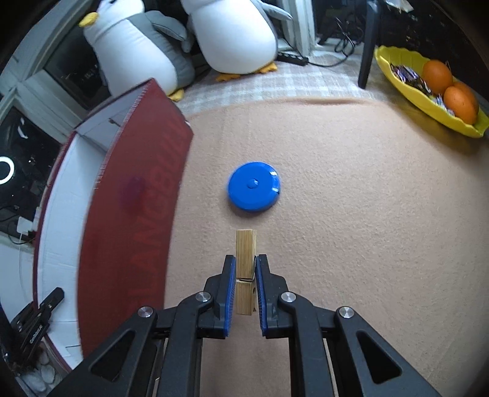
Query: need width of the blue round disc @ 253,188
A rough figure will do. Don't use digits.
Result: five centimetres
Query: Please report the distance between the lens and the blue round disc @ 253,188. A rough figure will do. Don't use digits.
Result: seventeen centimetres
